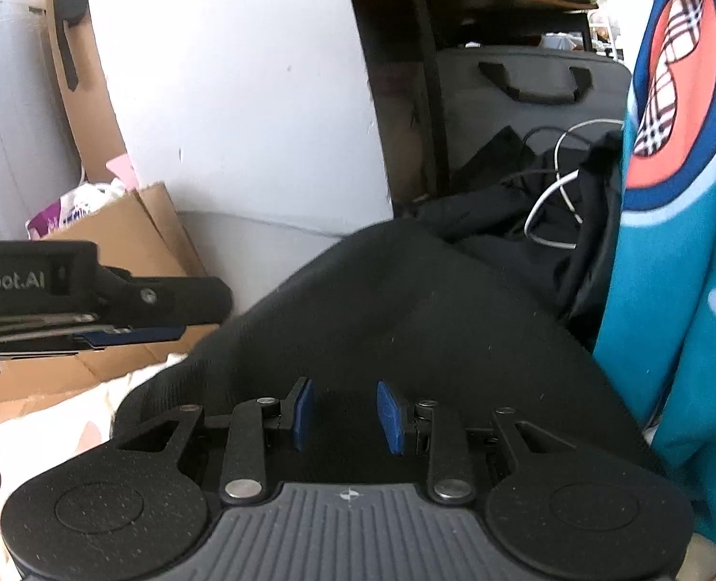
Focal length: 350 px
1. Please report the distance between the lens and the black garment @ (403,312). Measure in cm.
approximately 22.9 centimeters
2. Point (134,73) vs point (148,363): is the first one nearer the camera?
yes
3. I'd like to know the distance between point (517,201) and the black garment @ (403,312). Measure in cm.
approximately 20.2 centimeters
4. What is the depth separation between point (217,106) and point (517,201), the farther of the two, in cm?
approximately 6.4 centimeters
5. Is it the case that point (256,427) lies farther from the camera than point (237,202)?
no
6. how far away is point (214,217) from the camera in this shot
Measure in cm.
approximately 32.1 centimeters
